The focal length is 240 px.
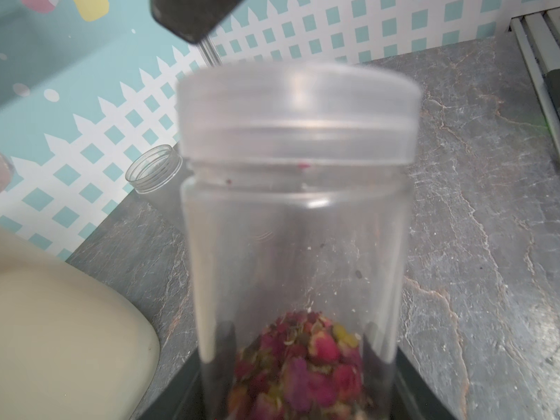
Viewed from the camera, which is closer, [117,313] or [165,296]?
[117,313]

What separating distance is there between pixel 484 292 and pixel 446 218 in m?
0.073

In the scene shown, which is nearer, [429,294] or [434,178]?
[429,294]

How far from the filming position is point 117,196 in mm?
582

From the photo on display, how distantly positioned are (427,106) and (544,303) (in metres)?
0.288

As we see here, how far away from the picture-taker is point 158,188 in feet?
0.926

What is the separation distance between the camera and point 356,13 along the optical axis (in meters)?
0.503

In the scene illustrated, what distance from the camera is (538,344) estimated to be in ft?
0.493

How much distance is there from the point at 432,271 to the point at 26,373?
0.305 m

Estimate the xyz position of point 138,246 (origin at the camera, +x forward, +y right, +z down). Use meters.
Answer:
(0.406, -0.230, 0.056)

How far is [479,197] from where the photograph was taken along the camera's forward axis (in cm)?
22.7

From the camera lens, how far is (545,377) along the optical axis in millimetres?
141

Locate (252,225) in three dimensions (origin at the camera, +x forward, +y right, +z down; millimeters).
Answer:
(86, -10, 5)

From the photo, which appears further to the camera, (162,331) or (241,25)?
(241,25)

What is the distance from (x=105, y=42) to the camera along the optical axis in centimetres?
53.6

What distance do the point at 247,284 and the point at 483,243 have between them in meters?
0.238

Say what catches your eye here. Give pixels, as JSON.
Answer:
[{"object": "clear jar", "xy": [294, 237]}]

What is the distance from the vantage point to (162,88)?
645 millimetres
